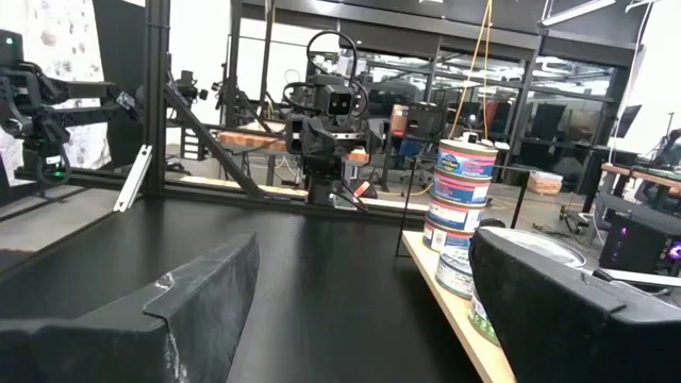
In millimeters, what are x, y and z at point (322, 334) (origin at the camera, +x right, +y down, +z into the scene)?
(-17, 160, 379)

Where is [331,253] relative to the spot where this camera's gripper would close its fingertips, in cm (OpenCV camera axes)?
(-2.2, 9.1, 47.7)

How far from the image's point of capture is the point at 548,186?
157.65 inches

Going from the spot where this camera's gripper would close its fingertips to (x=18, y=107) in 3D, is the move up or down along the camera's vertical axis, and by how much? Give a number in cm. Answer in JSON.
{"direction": "up", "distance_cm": 16.8}

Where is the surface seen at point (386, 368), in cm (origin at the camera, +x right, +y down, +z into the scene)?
(4.8, 17.9, 34.2)

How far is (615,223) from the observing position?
2765 millimetres

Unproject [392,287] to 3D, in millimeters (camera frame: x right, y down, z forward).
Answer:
(77, 143, 499)

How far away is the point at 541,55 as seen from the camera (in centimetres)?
396.6

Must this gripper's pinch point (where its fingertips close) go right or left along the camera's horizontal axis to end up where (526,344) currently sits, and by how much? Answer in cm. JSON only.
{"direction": "right", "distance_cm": 3.3}

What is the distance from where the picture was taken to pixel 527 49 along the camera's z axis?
12.921ft

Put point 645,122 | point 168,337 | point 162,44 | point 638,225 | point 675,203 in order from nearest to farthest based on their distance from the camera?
point 168,337 → point 162,44 → point 638,225 → point 675,203 → point 645,122

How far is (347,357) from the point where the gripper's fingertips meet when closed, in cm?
28.5

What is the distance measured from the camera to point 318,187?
769 millimetres

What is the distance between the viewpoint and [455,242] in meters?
0.511

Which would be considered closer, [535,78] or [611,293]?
[611,293]

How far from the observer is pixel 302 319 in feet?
1.310

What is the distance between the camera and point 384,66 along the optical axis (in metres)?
3.933

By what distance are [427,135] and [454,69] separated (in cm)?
123.8

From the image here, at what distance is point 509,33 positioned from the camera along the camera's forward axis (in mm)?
3916

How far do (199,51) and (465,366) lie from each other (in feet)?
11.010

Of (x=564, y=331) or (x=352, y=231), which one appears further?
(x=352, y=231)

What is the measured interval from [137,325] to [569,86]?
493.2 cm

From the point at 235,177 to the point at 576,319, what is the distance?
30.27 inches

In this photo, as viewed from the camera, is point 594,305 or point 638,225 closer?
point 594,305

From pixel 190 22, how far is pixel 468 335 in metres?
3.378

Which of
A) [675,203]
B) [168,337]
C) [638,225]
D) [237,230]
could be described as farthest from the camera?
[675,203]

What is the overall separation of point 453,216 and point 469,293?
0.434 feet
